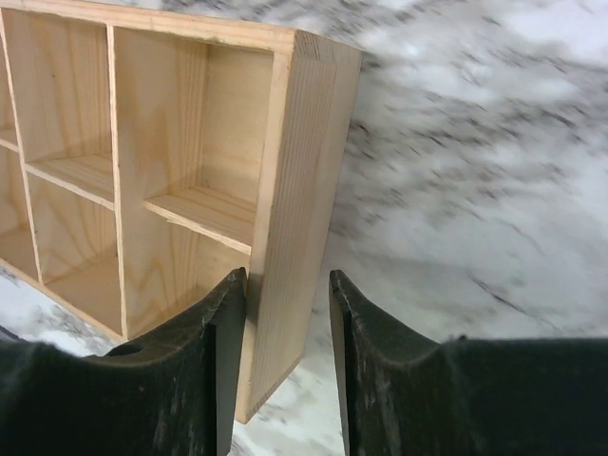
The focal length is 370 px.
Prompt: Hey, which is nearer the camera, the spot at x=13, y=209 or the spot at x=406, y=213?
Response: the spot at x=406, y=213

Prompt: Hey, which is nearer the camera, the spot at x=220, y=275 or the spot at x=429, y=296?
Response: the spot at x=429, y=296

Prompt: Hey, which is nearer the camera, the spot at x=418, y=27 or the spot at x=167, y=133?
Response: the spot at x=418, y=27

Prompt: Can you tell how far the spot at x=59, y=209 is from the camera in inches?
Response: 7.6 inches

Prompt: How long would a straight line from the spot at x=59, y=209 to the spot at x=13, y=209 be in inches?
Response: 3.6 inches

